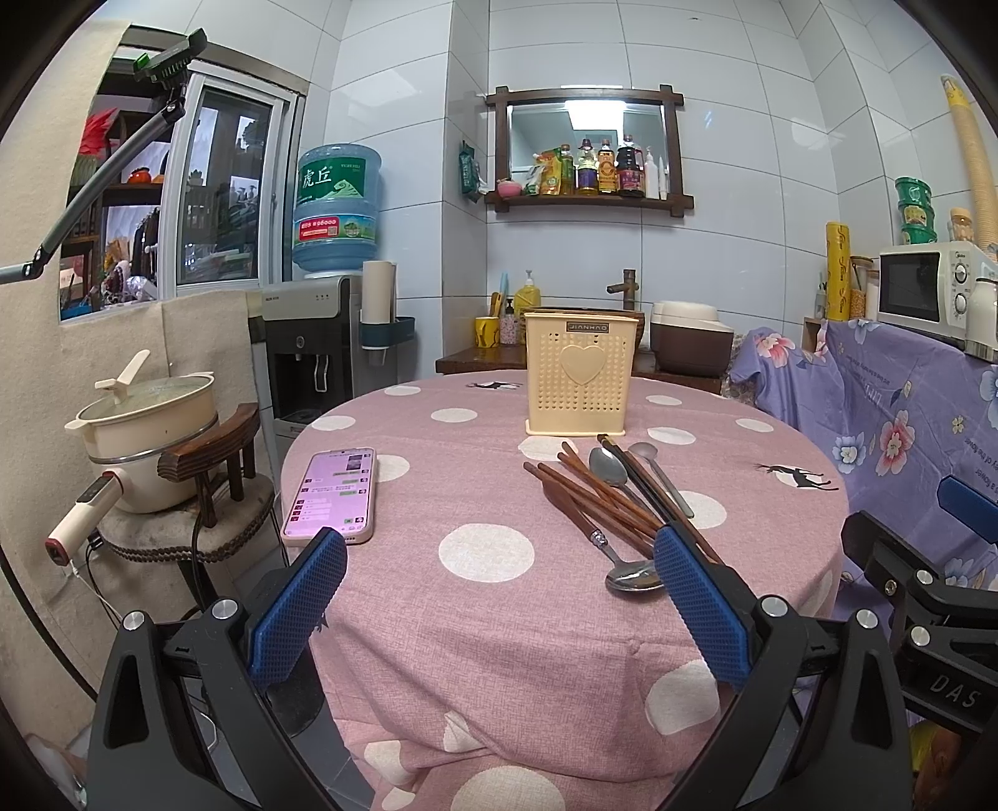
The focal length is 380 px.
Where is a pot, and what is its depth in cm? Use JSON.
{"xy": [181, 409], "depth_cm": 43.0}
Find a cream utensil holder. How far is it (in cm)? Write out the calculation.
Location: (580, 356)
Edge pixels: (528, 373), (630, 373)
Size in the image = 630 − 528 = 102 px
True size ≈ 13.2 cm
Depth = focal length × true size / size in the image = 380 × 13.2 / 102 = 49.2 cm
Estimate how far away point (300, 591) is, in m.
0.076
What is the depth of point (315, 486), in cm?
32.5
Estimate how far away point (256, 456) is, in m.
1.010
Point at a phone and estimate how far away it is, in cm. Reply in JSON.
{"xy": [334, 494], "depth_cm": 31.5}
